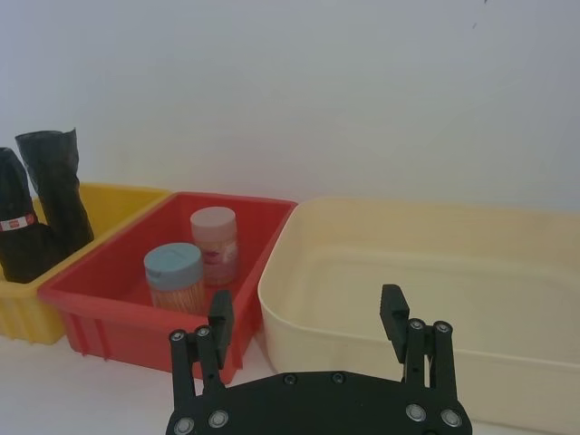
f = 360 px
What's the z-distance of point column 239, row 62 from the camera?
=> approx. 47.9 centimetres
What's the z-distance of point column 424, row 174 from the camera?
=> approx. 49.0 centimetres
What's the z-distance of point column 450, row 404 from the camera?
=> approx. 10.1 centimetres
